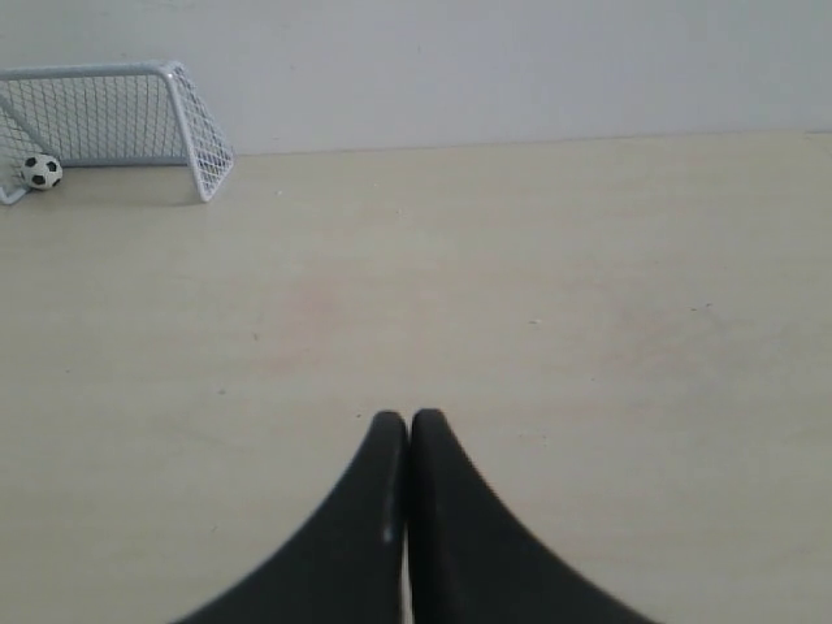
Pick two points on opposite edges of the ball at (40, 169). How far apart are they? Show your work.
Actual span ≈ 3.4 cm
Edges: (40, 154), (40, 190)
Span in the image = 190 - 154 = 36 px
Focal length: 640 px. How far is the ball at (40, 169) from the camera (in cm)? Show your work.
Distance from the camera = focal length * actual span / span in the image = 640 * 3.4 / 36 = 60.4 cm
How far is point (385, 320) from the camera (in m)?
0.44
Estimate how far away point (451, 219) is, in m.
0.54
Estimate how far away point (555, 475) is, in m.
0.33
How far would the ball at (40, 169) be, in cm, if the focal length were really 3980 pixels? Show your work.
Distance from the camera = focal length * actual span / span in the image = 3980 * 3.4 / 36 = 375.9 cm
